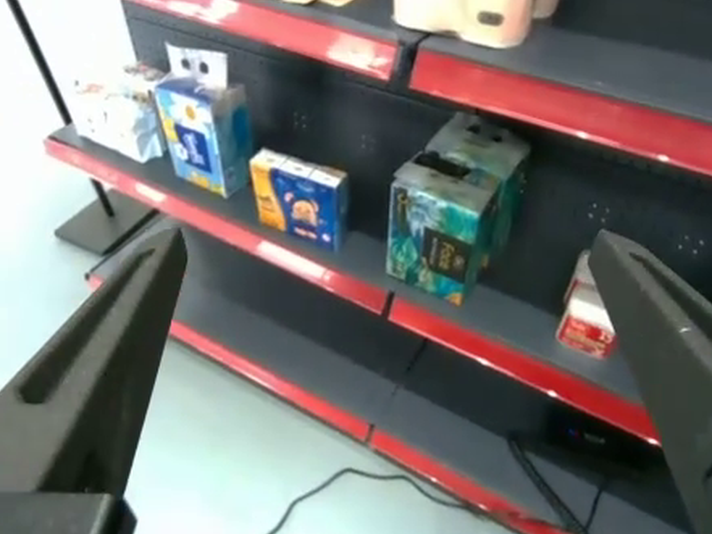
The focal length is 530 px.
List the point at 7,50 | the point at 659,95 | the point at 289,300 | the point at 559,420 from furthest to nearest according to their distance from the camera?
the point at 7,50, the point at 289,300, the point at 559,420, the point at 659,95

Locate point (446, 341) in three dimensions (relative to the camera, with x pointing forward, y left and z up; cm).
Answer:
(80.1, -13.5, -11.2)

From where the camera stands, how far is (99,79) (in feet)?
3.417

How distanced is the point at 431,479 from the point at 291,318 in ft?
1.488

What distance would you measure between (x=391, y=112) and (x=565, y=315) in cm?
44.3

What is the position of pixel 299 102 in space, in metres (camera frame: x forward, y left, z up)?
(1.007, 0.108, 0.312)

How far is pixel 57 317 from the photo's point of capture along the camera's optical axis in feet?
4.309

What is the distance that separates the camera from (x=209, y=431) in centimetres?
113.4

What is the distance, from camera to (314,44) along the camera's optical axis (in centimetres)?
60.6

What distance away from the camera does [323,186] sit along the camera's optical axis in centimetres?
80.1

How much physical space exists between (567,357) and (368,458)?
0.513 meters

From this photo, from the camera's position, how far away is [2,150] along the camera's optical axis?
1773 millimetres

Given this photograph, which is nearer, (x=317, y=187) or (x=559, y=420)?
(x=317, y=187)

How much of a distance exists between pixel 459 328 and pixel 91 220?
1177mm

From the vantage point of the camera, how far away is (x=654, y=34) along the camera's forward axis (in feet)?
1.943

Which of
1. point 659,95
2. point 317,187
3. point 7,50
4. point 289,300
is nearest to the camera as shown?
point 659,95

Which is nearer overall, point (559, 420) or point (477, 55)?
point (477, 55)

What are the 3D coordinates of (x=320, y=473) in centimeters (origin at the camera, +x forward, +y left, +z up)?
(107.9, 7.3, -42.1)

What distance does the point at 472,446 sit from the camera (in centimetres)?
101.9

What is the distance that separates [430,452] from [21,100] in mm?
1969

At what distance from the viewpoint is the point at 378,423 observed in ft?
3.416

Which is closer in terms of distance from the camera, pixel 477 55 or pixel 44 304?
pixel 477 55

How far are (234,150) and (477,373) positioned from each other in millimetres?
662
